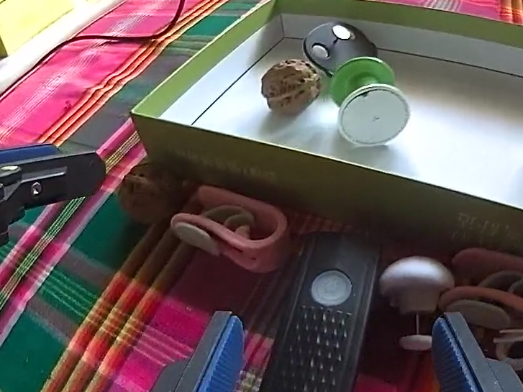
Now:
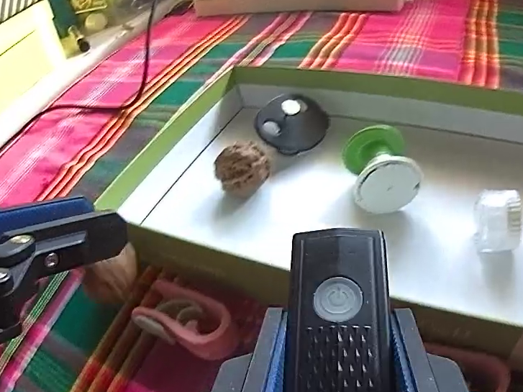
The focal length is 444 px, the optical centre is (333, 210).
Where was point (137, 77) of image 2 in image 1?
[167, 11]
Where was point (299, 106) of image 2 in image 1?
[349, 33]
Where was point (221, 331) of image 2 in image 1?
[275, 238]
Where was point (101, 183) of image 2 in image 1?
[127, 104]
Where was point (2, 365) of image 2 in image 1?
[11, 286]
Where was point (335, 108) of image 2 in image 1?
[382, 41]
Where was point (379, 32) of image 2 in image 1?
out of view
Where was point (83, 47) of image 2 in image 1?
out of view
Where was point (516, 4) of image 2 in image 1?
out of view
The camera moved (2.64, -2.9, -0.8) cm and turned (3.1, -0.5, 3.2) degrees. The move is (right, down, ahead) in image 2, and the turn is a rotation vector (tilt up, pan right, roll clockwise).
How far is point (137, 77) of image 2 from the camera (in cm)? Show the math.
Same point in image 1: (167, 11)
Lens distortion: too large to triangulate
Depth ≈ 38.5 cm
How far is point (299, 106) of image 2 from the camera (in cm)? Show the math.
Same point in image 1: (349, 33)
Lens distortion: too large to triangulate
Depth ≈ 26.4 cm
